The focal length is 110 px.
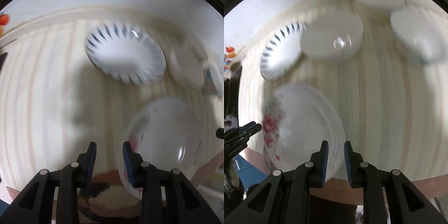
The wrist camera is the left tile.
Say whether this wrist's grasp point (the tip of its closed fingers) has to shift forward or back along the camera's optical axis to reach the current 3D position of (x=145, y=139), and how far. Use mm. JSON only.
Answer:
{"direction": "forward", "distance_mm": 24}

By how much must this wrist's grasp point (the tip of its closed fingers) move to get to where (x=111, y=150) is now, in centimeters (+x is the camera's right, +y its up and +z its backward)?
(0.4, -2.8, -5.0)

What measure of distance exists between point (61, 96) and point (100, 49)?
134 millimetres

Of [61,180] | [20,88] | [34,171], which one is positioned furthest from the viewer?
[20,88]

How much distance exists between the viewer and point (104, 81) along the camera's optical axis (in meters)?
0.196

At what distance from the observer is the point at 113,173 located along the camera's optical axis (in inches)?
6.78

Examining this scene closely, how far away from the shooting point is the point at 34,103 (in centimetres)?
16.8

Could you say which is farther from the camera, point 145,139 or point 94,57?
point 94,57

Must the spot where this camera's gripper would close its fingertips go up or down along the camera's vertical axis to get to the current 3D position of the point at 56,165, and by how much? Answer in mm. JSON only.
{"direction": "down", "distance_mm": 59}

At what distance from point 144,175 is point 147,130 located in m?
0.097

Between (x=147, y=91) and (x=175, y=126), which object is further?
(x=147, y=91)

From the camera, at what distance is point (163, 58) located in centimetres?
23.0

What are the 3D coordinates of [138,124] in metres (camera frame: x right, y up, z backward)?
(0.040, -0.018, -0.150)

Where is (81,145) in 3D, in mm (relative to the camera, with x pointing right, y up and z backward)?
(-53, -59, -171)

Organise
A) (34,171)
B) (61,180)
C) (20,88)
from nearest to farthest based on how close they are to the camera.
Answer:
(61,180) → (34,171) → (20,88)

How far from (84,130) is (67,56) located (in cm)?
16.3

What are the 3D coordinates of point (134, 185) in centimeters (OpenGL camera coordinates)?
(1.6, -5.1, -5.9)

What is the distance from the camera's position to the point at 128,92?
19.9 cm

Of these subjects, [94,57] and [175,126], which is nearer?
[175,126]

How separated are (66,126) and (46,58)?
167mm

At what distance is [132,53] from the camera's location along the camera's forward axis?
217 millimetres

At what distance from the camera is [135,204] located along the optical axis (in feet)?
0.537

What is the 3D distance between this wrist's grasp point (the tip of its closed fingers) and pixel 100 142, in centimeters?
5.2

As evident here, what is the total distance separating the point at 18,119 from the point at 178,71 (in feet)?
1.217

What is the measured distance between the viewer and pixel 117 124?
7.34 inches

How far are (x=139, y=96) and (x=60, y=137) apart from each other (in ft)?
0.552

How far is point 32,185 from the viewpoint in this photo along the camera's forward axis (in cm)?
4.2
